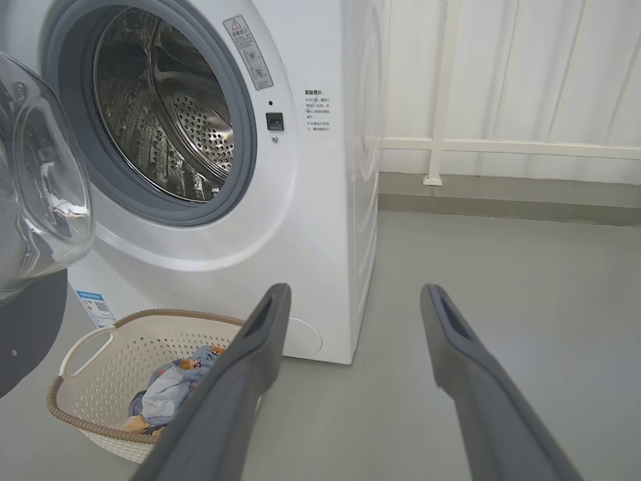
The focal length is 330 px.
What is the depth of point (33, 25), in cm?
40.3
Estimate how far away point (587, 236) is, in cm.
100.5
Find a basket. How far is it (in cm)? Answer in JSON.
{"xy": [111, 374], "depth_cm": 54.1}
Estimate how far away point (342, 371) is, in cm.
61.3
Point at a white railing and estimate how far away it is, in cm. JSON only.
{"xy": [552, 151], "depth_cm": 109.2}
